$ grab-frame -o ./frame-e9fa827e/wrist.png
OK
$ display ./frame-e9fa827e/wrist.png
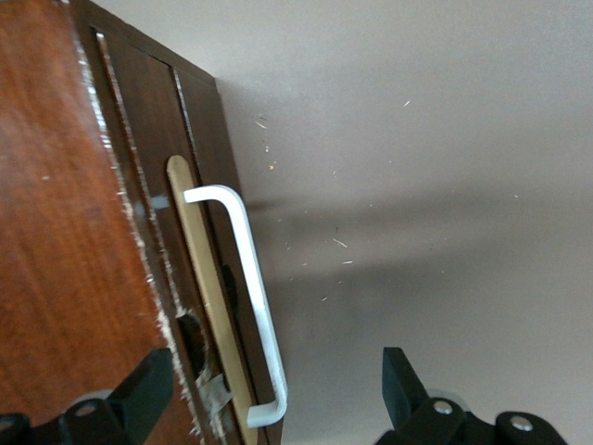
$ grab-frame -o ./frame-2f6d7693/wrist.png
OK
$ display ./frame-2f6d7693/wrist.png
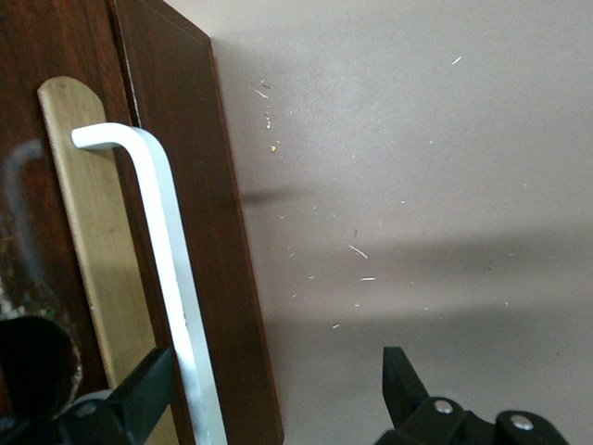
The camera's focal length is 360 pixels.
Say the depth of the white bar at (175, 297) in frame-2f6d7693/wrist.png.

The camera depth at the white bar at (175, 297) in frame-2f6d7693/wrist.png is 13.6 centimetres.

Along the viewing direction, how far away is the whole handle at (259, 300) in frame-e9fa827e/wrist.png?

The distance between the camera and the whole handle at (259, 300) in frame-e9fa827e/wrist.png comes out to 22.1 centimetres.

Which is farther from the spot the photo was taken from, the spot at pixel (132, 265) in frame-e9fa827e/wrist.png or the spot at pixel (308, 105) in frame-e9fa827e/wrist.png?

Seen from the camera, of the spot at pixel (132, 265) in frame-e9fa827e/wrist.png and the spot at pixel (308, 105) in frame-e9fa827e/wrist.png the further one is the spot at pixel (308, 105) in frame-e9fa827e/wrist.png.

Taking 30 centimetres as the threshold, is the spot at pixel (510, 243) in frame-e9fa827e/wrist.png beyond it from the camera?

yes

